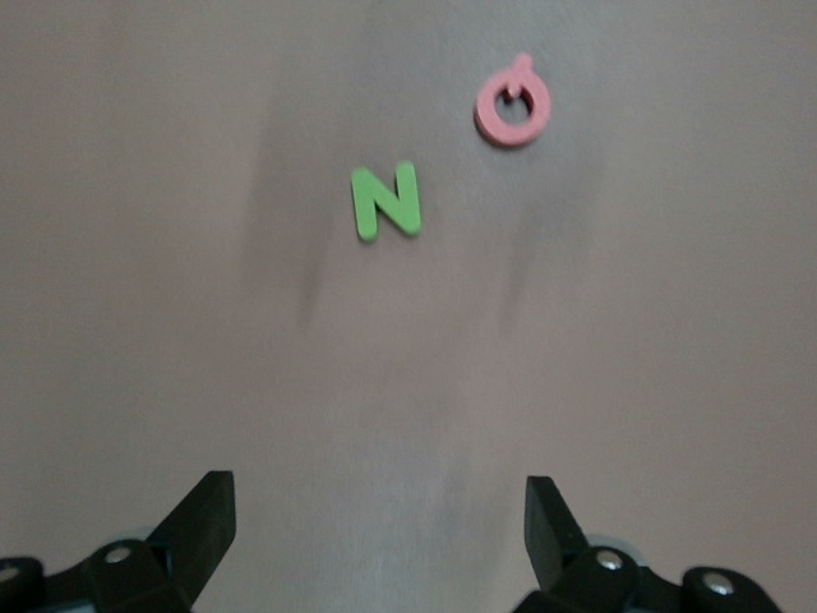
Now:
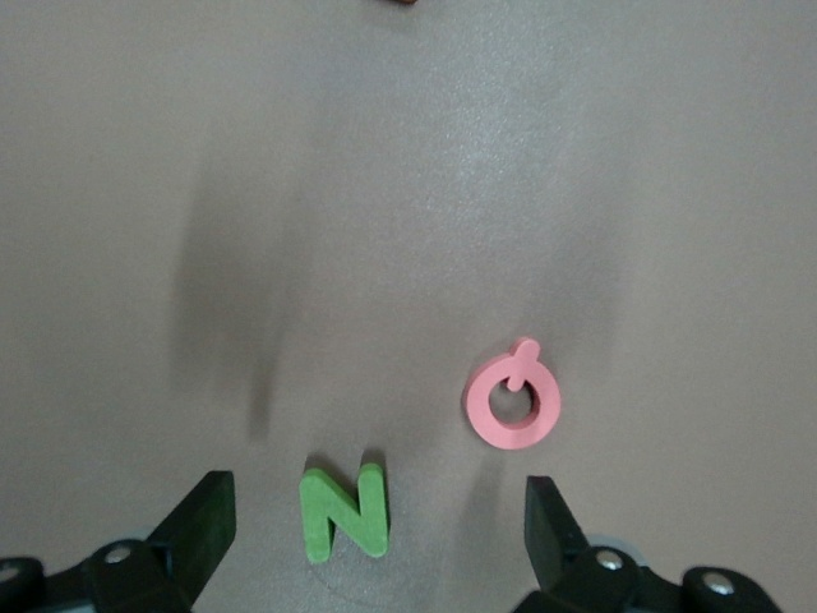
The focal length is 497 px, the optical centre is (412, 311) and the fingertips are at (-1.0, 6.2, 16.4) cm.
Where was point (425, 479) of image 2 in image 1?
[448, 164]
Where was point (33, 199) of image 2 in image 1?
out of view
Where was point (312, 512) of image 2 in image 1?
[361, 195]
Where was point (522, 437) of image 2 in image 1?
[524, 132]
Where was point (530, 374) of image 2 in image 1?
[525, 81]
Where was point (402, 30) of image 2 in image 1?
out of view
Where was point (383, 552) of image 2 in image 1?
[417, 226]
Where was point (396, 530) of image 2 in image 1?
[426, 204]
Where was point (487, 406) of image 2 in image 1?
[493, 110]
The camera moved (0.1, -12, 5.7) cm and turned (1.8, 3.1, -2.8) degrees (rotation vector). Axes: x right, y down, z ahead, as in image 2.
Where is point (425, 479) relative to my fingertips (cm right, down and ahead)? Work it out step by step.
In image 1: (448, 164)
Lens distortion: small
Corrected for the turn = (448, 164) rotated by (-1.8, -3.1, 2.8) degrees = (428, 182)
Shift in y = 182 − 479 = -297 px
Pixels from centre = 182 − 311 = -129 px
Depth = (focal length × move down − pixels from centre × move ahead) / shift = (497 × (-12) − (-129) × 5.7) / (-297) = (-5964 − (-735.3)) / (-297) = -5228.7 / (-297) = 17.6 cm
Right of the camera = (x − centre x) × depth / focal length = (425 − 412) × 17.6 / 497 = 0.5 cm
Down from the camera = (y − centre y) × depth / focal length = (479 − 311) × 17.6 / 497 = 5.9 cm
Offset = (right, down, depth) − fingertips = (0.5, 5.9, 17.6) − (-1.0, 6.2, 16.4) = (1.5, -0.3, 1.2) cm
Between the fingers? maybe
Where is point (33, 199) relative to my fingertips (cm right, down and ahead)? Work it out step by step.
In image 1: out of view, so can't triangulate
Estimated depth ≈ 16.9 cm
Right of the camera ≈ -13.1 cm
Down from the camera ≈ -3.9 cm
Offset = (right, down, depth) − fingertips = (-13.1, -3.9, 16.9) − (-1.0, 6.2, 16.4) = (-12.1, -10.1, 0.5) cm
Between the fingers? no
